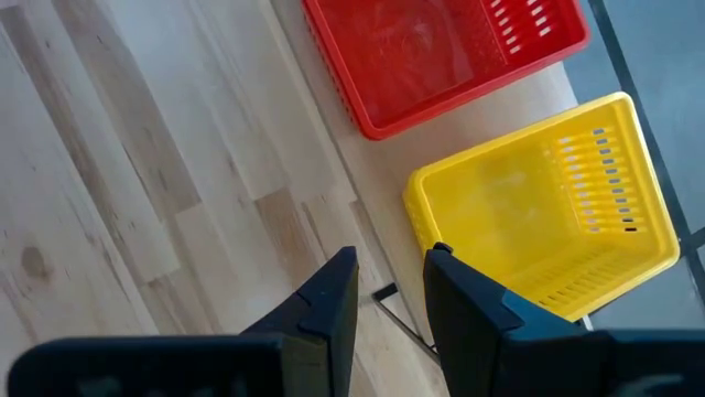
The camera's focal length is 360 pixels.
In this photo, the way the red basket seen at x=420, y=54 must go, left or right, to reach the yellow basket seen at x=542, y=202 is right.
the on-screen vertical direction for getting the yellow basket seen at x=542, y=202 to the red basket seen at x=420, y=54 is up
